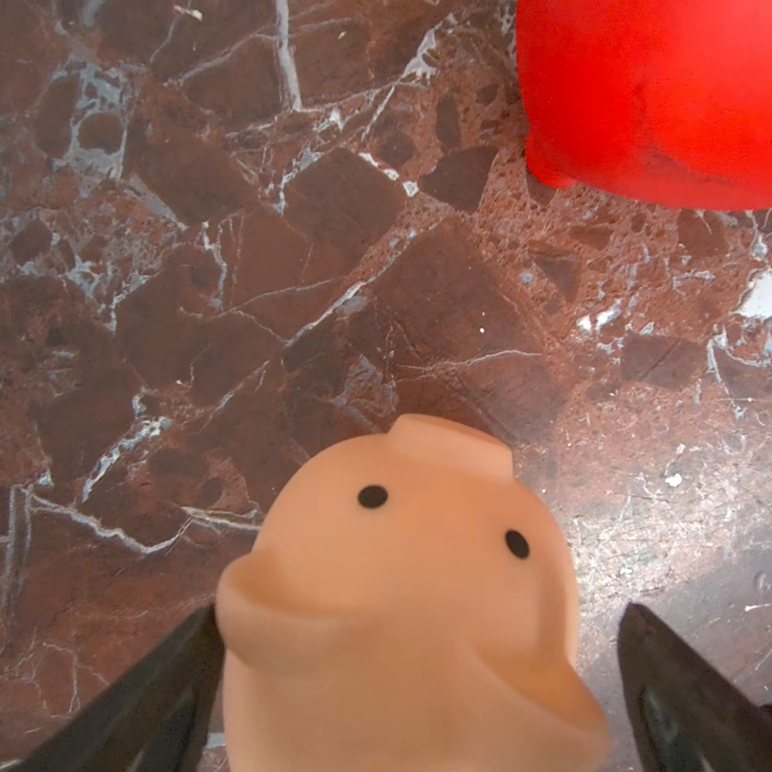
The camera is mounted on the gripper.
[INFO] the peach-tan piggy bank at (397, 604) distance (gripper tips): 12mm.
